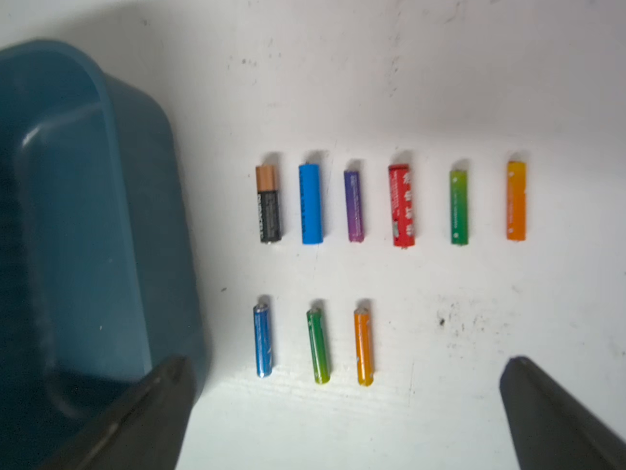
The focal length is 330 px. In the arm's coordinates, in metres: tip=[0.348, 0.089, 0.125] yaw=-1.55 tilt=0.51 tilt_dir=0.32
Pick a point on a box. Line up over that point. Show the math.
Box: pixel (1, 227)
Spot straight below the gripper: (369, 278)
Error right in the picture ≈ -0.268 m
Error up in the picture ≈ 0.027 m
Picture right, in the arm's axes = (cos(yaw), sin(yaw)) = (cos(-1.55), sin(-1.55)) = (0.021, -1.000)
Picture up, in the arm's axes = (-sin(yaw), cos(yaw)) = (1.000, 0.021)
Move = error right · picture right + error up · picture up = -0.268 · (0.021, -1.000) + 0.027 · (1.000, 0.021) = (0.021, 0.269) m
Target = tip + move = (0.348, 0.089) + (0.021, 0.269) = (0.369, 0.358) m
Distance to move = √(0.021² + 0.269²) = 0.270 m
Lined up already (within 0.02 m)? 0.270 ≥ 0.02, so no
